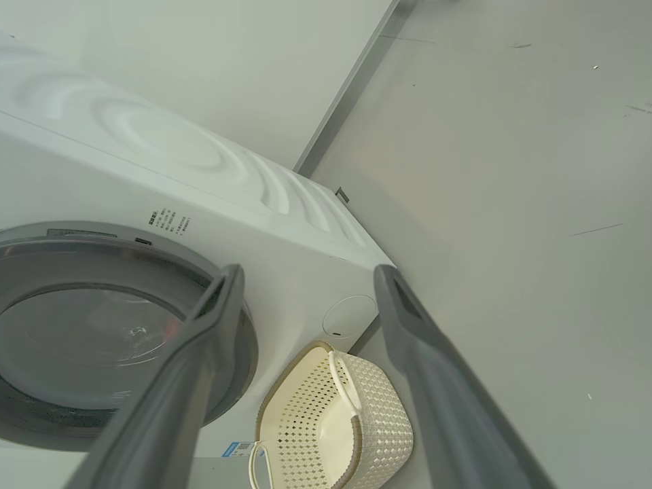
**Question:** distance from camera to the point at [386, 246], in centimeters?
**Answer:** It's about 70.8 centimeters away.

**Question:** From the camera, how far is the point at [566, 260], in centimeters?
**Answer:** I'd estimate 42.4 centimeters.

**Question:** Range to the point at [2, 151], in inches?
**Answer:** Estimated at 12.5 inches.

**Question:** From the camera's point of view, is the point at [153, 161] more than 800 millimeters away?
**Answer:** No

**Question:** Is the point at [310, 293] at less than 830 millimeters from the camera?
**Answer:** Yes

